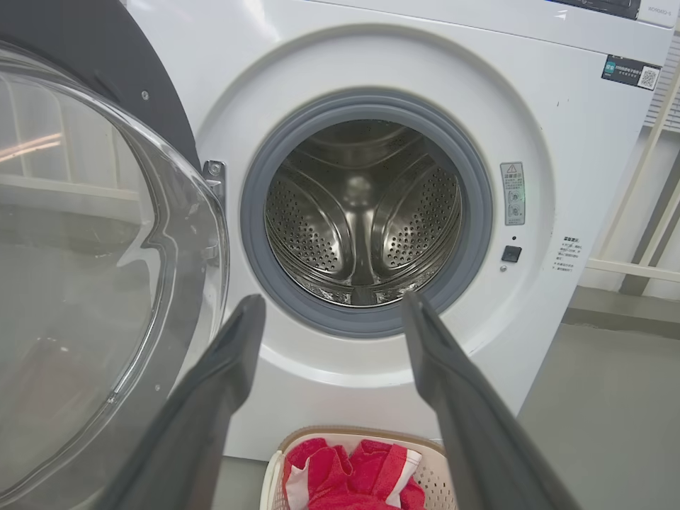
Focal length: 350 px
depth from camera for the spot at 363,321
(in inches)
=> 20.9 in.
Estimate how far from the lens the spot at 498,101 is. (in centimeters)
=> 41.5 cm.
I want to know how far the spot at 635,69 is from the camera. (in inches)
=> 15.3 in.
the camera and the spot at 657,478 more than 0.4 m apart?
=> Yes.
